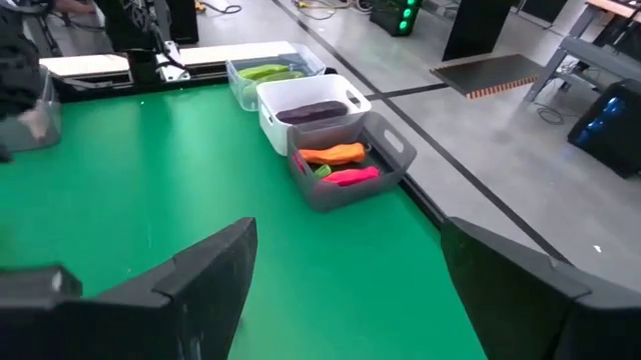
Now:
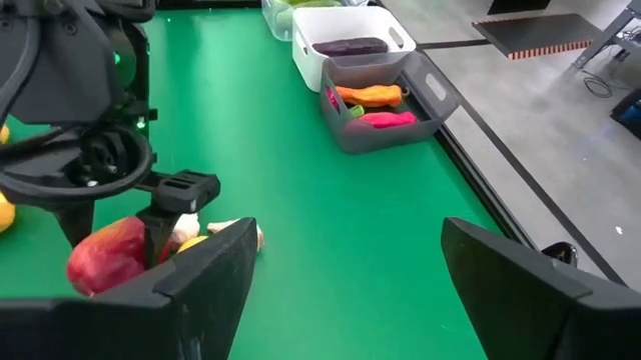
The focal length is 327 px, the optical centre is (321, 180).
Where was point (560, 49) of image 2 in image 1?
[511, 86]
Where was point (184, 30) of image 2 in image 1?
[157, 111]
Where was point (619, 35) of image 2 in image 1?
[558, 70]
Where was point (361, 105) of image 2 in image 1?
[327, 164]
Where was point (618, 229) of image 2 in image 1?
[596, 247]
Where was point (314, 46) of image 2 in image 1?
[279, 115]
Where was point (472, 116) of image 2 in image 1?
[441, 154]
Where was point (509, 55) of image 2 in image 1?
[467, 95]
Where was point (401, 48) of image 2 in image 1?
[359, 108]
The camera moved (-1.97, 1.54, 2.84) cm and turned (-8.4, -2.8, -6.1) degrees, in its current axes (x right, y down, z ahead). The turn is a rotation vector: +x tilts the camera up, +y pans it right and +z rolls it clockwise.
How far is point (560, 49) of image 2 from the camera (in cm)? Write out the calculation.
In image 1: (511, 86)
Lens distortion: small
Corrected for the turn = (511, 86) rotated by (8.4, 2.8, 6.1) degrees = (556, 51)
Parallax in x = 556 - 560 = -4 px, too small to triangulate
Depth by eye ≈ 297.6 cm
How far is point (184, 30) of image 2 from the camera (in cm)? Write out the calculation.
In image 1: (157, 111)
Lens distortion: small
Corrected for the turn = (157, 111) rotated by (8.4, 2.8, 6.1) degrees = (180, 44)
Parallax in y = 44 - 30 = 14 px
Pixels from centre = 44 - 180 = -136 px
Depth = (focal length * move down - pixels from centre * move ahead) / parallax = (327 * 1.54 - (-136) * 2.84) / 14 = (503.58 - (-386.24)) / 14 = 889.82 / 14 = 63.6 cm
